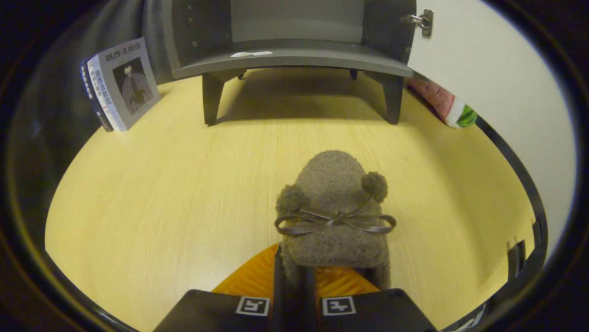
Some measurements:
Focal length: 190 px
- depth of pixel (324, 58): 21 cm
- pixel (269, 137) to pixel (219, 224) straight line: 16 cm
- pixel (324, 58) distance from pixel (290, 58): 4 cm
- pixel (219, 224) depth: 18 cm
- pixel (269, 137) distance to camera: 28 cm
- pixel (145, 111) depth estimate: 36 cm
